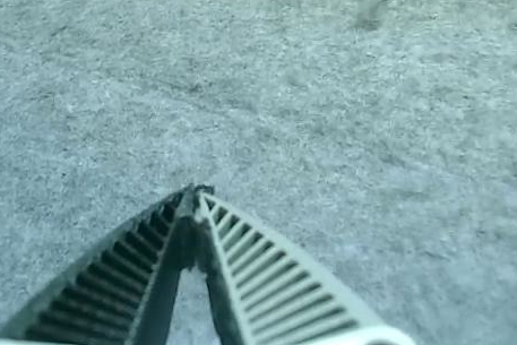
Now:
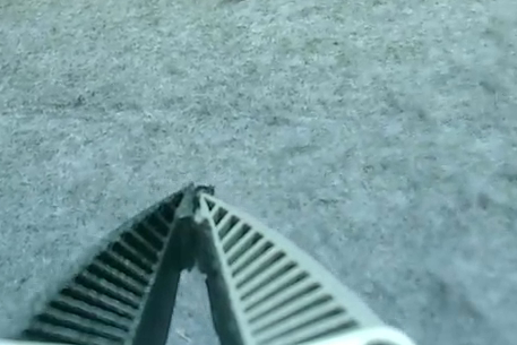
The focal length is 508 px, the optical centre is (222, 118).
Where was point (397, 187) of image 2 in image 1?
[509, 261]
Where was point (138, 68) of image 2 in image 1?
[259, 70]
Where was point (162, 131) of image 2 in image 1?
[273, 139]
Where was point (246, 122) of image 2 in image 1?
[359, 152]
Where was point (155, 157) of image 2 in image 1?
[262, 163]
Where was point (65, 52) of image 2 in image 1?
[189, 36]
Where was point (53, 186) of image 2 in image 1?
[157, 163]
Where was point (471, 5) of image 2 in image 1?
out of view
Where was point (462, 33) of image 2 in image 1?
out of view
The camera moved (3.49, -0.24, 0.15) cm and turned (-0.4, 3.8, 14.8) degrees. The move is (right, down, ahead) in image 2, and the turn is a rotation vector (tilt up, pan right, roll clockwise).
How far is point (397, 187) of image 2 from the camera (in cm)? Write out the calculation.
Match in image 1: (509, 261)
Lens distortion: small
With the camera's turn undone = (509, 261) rotated by (0.4, -3.8, -14.8) degrees = (491, 181)
Parallax in x = 491 − 397 = 94 px
Pixels from centre = 491 − 222 = 269 px
Depth = (focal length × move right − pixels from centre × move ahead) ÷ parallax = (508 × 3.49 − 269 × 0.15) ÷ 94 = (1772.92 − 40.35) ÷ 94 = 1732.57 ÷ 94 = 18.4 cm
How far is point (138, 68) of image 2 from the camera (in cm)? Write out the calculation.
Match in image 1: (259, 70)
Lens distortion: small
With the camera's turn undone = (259, 70) rotated by (0.4, -3.8, -14.8) degrees = (212, 63)
Parallax in x = 212 − 138 = 74 px
Pixels from centre = 212 − 222 = -10 px
Depth = (focal length × move right − pixels from centre × move ahead) ÷ parallax = (508 × 3.49 − (-10) × 0.15) ÷ 74 = (1772.92 − (-1.5)) ÷ 74 = 1774.42 ÷ 74 = 24.0 cm
